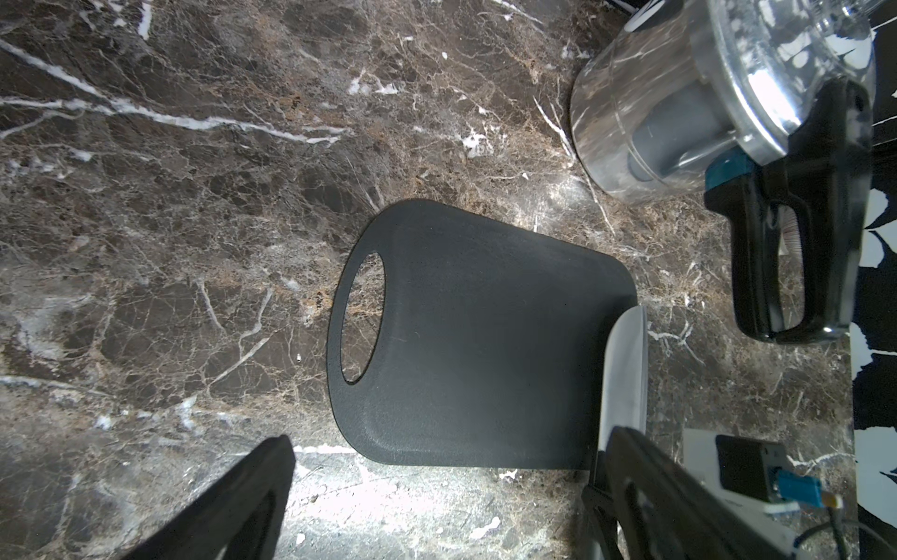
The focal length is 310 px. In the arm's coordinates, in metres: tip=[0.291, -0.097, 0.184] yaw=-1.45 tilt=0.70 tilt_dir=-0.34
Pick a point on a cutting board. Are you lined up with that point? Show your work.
Cutting board: at (478, 388)
Going straight down, the gripper lands at: (368, 372)
Offset right in the image ~ 0.098 m
Offset up in the image ~ -0.017 m
Image right, in the arm's axes = (cos(yaw), sin(yaw)) = (cos(-1.45), sin(-1.45)) = (0.121, -0.993)
Image up, in the arm's axes = (-sin(yaw), cos(yaw)) = (0.993, 0.121)
Move = offset right * image right + offset up * image up = 0.098 * (0.121, -0.993) + (-0.017) * (0.993, 0.121) = (-0.005, -0.099) m
New position = tip + move = (0.291, -0.097) + (-0.005, -0.099) = (0.286, -0.196) m
Length of the move = sqrt((-0.005)**2 + (-0.099)**2) = 0.099 m
Lined up (within 0.02 m)? 0.099 >= 0.02, so no
